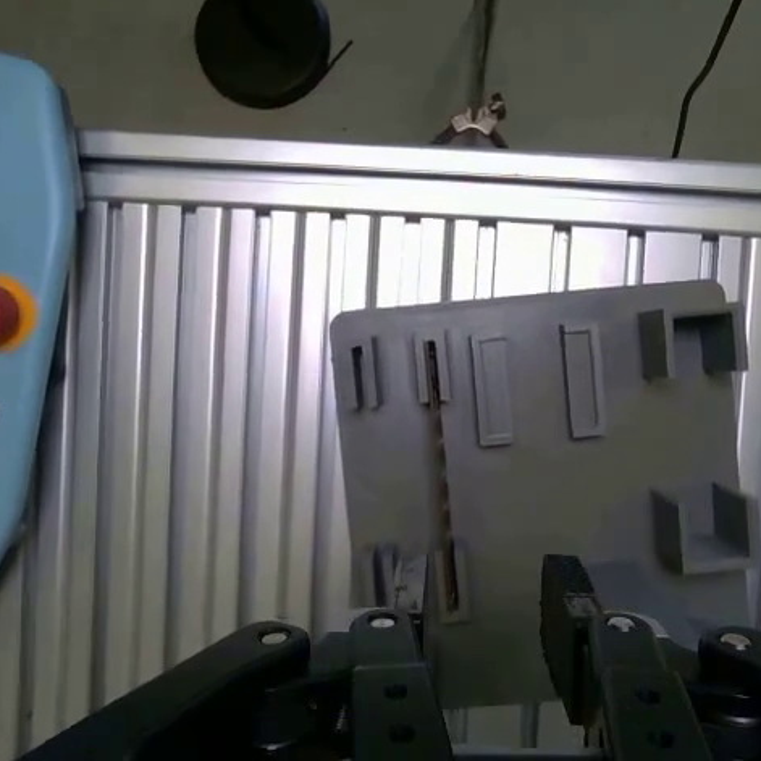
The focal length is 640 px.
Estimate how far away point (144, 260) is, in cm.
33.8
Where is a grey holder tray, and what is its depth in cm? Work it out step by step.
Position in the image: (588, 409)
Endpoints: (350, 515), (737, 480)
Size in the image = √((737 - 350)² + (515 - 480)²) = 389 px
Physical size ≈ 20.4 cm
Distance = focal length · physical size / size in the image = 640 · 20.4 / 389 = 33.6 cm
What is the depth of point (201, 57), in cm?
109.9
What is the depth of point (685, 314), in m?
0.295
